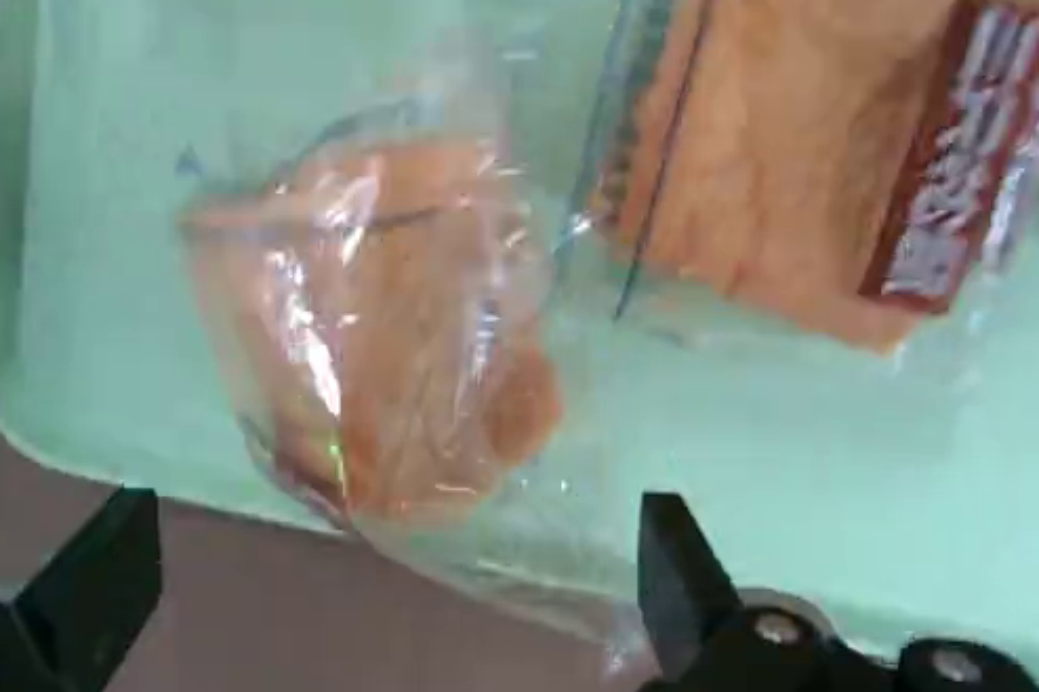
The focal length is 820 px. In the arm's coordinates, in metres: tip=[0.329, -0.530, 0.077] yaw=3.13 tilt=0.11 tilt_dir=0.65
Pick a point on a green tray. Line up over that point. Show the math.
Green tray: pixel (922, 512)
Going straight down, the gripper lands at: (432, 410)
Gap right in the image ≈ 0.133 m
Gap up in the image ≈ -0.038 m
Image right, in the arm's axes = (cos(yaw), sin(yaw)) = (cos(3.13), sin(3.13)) = (-1.000, 0.012)
Image up, in the arm's axes = (-sin(yaw), cos(yaw)) = (-0.012, -1.000)
Move = gap right · image right + gap up · image up = 0.133 · (-1.000, 0.012) + (-0.038) · (-0.012, -1.000) = (-0.133, 0.040) m
New position = tip + move = (0.329, -0.530) + (-0.133, 0.040) = (0.196, -0.490) m
Distance to move = √((-0.133)² + 0.040²) = 0.139 m
Already lined up (within 0.02 m)? 0.139 ≥ 0.02, so no
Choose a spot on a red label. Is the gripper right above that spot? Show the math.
Red label: pixel (997, 38)
Going straight down, the gripper lands at: (432, 410)
Gap right in the image ≈ 0.110 m
Gap up in the image ≈ 0.087 m
Image right, in the arm's axes = (cos(yaw), sin(yaw)) = (cos(3.13), sin(3.13)) = (-1.000, 0.012)
Image up, in the arm's axes = (-sin(yaw), cos(yaw)) = (-0.012, -1.000)
Move = gap right · image right + gap up · image up = 0.110 · (-1.000, 0.012) + 0.087 · (-0.012, -1.000) = (-0.111, -0.086) m
New position = tip + move = (0.329, -0.530) + (-0.111, -0.086) = (0.218, -0.616) m
Distance to move = √((-0.111)² + (-0.086)²) = 0.140 m
Lined up (within 0.02 m)? 0.140 ≥ 0.02, so no
